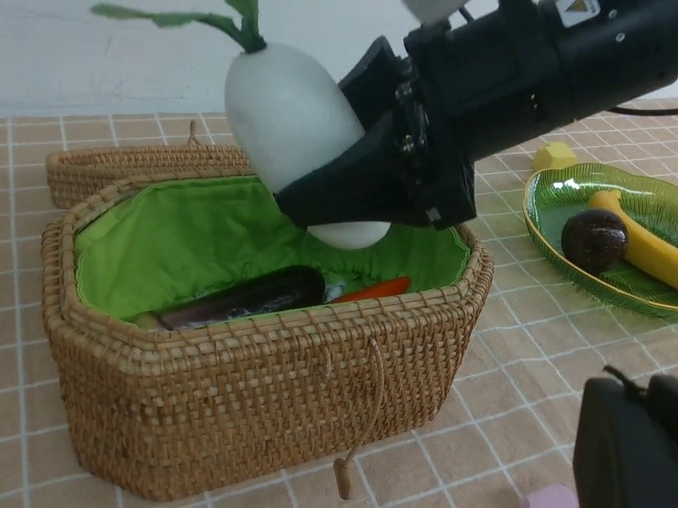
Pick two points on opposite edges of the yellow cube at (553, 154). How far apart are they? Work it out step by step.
Real span ≈ 4.8 cm
Edge pixels: (533, 157), (573, 153)
Span in pixels = sqrt((573 - 533)^2 + (157 - 153)^2) = 40 px
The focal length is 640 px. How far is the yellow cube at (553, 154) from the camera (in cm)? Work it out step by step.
Distance from the camera = focal length * real span / span in pixels = 640 * 4.8 / 40 = 76.8 cm
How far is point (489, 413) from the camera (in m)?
0.494
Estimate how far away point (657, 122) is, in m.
1.061
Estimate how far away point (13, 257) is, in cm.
52.0
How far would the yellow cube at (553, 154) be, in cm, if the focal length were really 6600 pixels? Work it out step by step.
Distance from the camera = focal length * real span / span in pixels = 6600 * 4.8 / 40 = 792.0 cm
